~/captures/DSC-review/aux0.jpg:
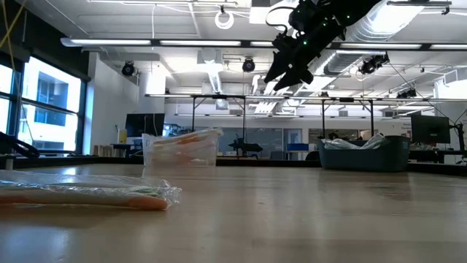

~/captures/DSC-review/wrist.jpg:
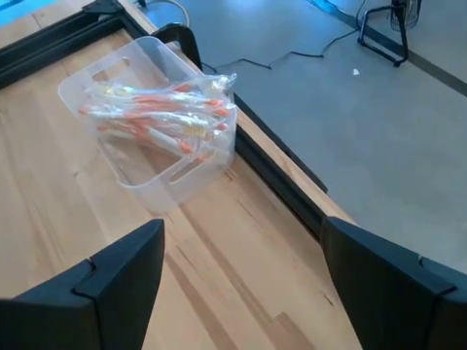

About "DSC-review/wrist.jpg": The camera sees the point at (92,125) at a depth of 0.4m.
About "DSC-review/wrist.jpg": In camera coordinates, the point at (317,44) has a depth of 1.8m.
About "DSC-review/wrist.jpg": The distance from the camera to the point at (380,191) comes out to 1.3m.
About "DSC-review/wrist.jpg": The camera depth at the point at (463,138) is 1.4m.
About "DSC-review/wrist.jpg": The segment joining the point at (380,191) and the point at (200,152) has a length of 1.2m.
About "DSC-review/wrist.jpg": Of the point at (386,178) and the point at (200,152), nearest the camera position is the point at (200,152).
